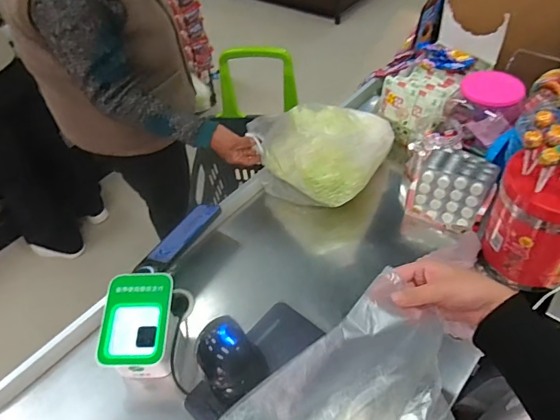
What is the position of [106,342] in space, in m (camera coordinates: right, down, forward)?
(-0.264, 0.202, 0.655)

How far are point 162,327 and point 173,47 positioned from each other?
727 mm

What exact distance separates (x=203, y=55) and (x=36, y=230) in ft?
4.12

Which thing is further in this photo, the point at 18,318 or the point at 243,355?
the point at 18,318

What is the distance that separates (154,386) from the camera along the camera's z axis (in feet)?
2.29

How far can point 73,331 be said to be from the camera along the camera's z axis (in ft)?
2.56

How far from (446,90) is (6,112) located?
1540mm

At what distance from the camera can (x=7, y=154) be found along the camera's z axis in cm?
171.9

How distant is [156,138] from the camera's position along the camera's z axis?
103.5 centimetres

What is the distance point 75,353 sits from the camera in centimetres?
75.9

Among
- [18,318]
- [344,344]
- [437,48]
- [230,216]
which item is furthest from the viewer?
[18,318]

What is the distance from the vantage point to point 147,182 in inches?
58.84

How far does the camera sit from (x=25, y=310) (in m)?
2.01

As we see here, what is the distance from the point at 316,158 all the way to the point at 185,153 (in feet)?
2.79

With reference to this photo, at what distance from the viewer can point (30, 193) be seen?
1847 mm

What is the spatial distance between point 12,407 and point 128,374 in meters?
0.19

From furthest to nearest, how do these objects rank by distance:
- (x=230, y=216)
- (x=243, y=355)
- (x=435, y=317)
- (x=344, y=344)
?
(x=230, y=216), (x=243, y=355), (x=435, y=317), (x=344, y=344)

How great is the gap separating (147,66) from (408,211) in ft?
2.14

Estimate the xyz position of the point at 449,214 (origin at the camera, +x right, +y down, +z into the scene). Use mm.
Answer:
(324, 9, 820)

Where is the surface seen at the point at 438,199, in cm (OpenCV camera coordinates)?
(30.1, -2.0, 81.5)

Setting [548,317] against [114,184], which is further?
[114,184]

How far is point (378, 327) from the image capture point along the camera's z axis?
447mm

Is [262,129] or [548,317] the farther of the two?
[262,129]
